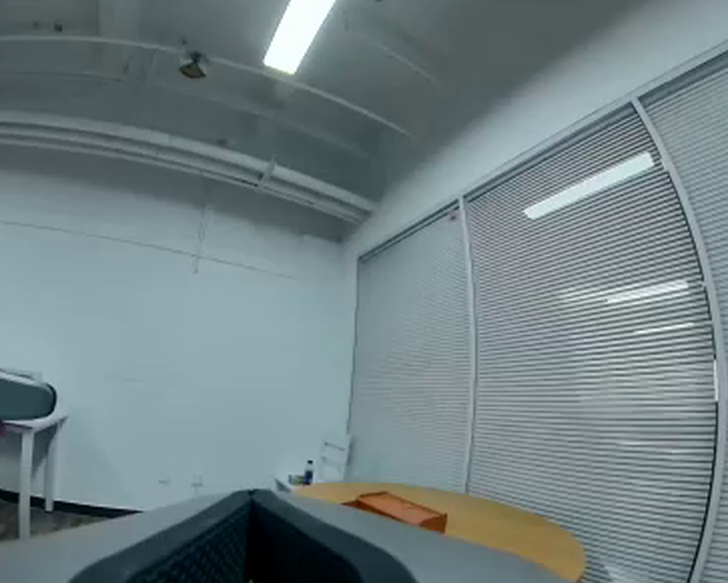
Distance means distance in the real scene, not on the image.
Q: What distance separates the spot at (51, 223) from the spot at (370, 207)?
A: 280.3 cm
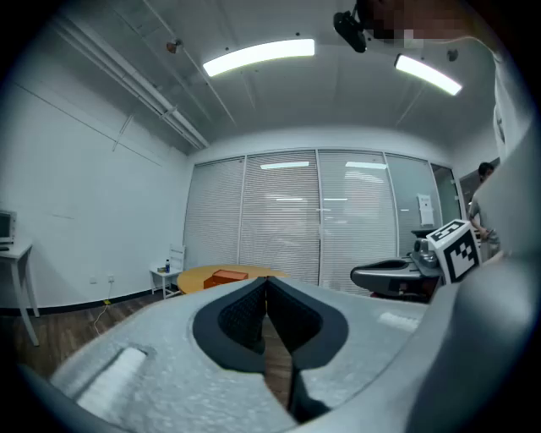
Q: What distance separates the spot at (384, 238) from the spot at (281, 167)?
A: 180.5 cm
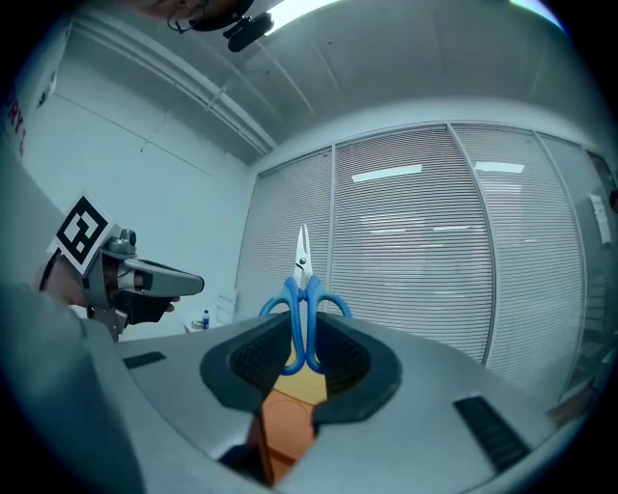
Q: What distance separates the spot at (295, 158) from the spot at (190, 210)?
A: 137.8 cm
